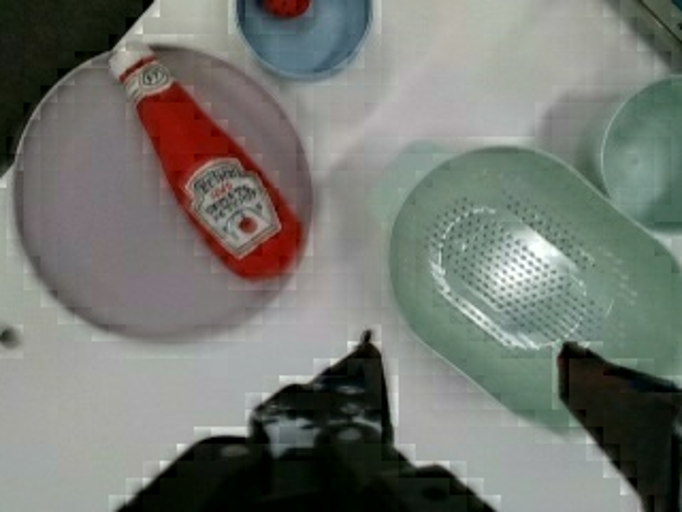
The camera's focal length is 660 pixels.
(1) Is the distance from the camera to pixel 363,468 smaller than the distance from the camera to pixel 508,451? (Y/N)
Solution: Y
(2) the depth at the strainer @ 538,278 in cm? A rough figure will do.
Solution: 54 cm
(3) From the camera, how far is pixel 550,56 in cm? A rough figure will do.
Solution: 58 cm
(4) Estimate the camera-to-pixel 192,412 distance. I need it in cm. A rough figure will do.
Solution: 58 cm
